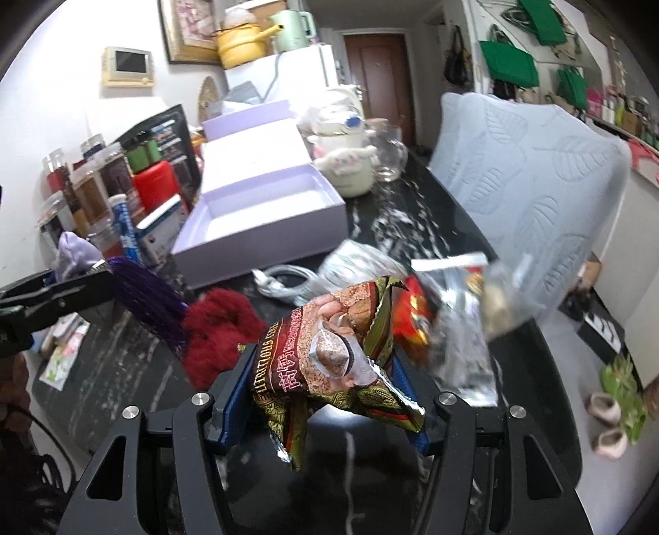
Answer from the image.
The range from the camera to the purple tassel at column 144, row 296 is 5.3 inches.
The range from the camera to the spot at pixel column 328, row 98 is 13.5 inches.
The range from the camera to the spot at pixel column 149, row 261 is 14.8 inches.
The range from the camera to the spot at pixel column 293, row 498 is 4.7 inches.
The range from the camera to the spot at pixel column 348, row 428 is 6.1 inches.
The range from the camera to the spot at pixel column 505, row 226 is 14.0 inches.
